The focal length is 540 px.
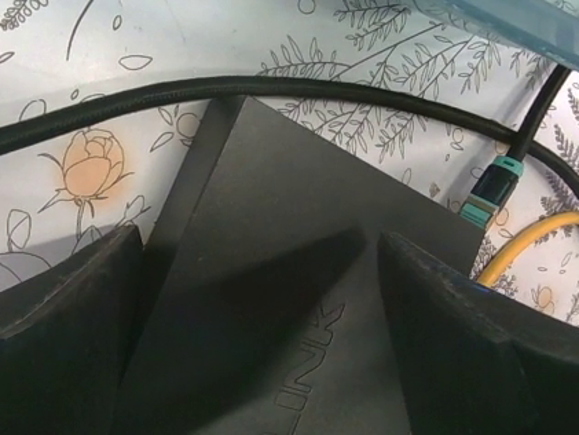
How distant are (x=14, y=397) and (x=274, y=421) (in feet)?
0.312

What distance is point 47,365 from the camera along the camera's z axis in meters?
0.086

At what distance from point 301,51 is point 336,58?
14mm

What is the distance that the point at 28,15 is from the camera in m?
0.128

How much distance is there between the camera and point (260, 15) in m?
0.160

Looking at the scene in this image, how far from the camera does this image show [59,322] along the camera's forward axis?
90 millimetres

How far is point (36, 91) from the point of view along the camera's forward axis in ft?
0.433

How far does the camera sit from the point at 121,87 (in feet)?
0.468

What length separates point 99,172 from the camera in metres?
0.144

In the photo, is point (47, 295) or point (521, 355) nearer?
point (521, 355)

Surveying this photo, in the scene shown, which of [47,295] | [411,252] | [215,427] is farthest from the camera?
[215,427]

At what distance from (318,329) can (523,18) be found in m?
0.097

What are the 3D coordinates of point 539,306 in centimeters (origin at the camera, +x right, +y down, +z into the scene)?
(11.5, 4.0, 25.6)

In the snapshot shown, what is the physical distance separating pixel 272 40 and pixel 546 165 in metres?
0.147

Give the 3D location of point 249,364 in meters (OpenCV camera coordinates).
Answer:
(-0.011, 0.040, 0.150)

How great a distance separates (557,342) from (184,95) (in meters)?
0.111

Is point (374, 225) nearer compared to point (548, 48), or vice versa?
point (548, 48)

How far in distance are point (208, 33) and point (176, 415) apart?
0.105 meters

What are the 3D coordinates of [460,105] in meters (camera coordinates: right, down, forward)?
(0.066, -0.044, 0.210)

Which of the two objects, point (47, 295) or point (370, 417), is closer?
point (47, 295)

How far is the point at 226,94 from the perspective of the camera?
155 millimetres

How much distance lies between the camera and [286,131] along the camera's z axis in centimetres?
14.5

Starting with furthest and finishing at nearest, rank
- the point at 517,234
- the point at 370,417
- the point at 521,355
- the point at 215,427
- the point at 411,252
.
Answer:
the point at 517,234
the point at 370,417
the point at 215,427
the point at 411,252
the point at 521,355
